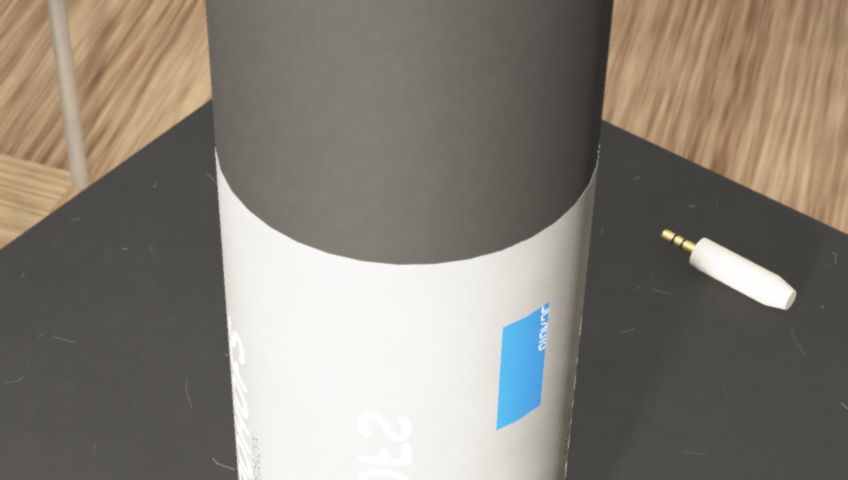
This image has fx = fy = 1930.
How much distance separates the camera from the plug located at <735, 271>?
62.5 centimeters.
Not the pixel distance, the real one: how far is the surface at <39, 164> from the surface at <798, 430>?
66.5 centimeters.
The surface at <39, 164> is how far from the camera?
114.7 centimeters.
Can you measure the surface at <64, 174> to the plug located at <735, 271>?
60.5 centimeters.
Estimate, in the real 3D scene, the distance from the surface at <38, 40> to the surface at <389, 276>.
88.3 centimeters.
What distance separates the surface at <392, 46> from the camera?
37.2 centimeters.
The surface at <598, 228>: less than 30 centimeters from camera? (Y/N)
N.
